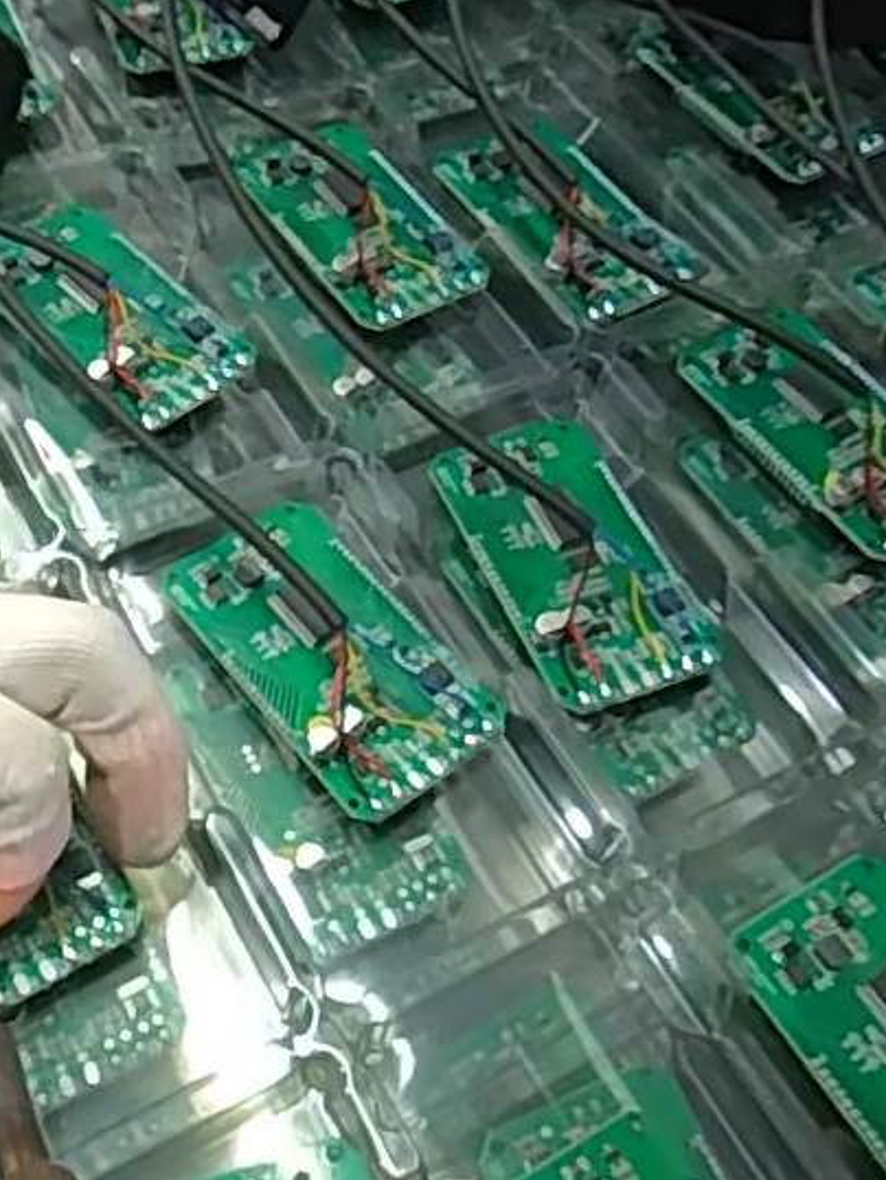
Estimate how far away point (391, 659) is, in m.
0.260
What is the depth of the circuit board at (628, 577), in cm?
28.2
